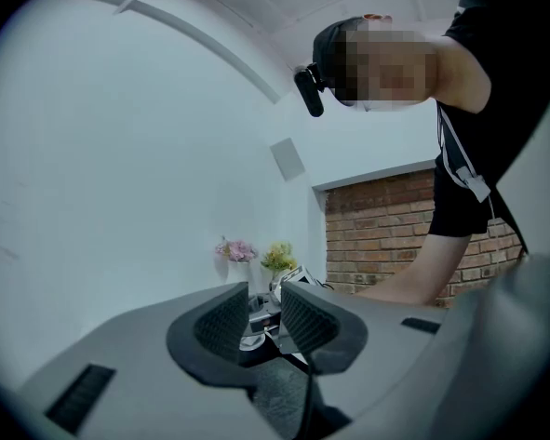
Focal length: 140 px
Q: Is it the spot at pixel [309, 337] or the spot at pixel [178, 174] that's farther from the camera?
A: the spot at pixel [178, 174]
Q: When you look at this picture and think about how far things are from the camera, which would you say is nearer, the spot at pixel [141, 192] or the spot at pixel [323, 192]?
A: the spot at pixel [141, 192]
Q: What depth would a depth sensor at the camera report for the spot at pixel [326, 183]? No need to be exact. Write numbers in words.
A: seven hundred thirty-three millimetres
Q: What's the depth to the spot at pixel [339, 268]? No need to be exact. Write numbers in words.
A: seven hundred thirty-five millimetres
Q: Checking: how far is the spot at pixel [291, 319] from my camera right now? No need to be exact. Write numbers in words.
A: ninety-nine millimetres
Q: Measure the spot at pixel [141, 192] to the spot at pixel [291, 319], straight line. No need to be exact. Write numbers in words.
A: four hundred sixty-eight millimetres
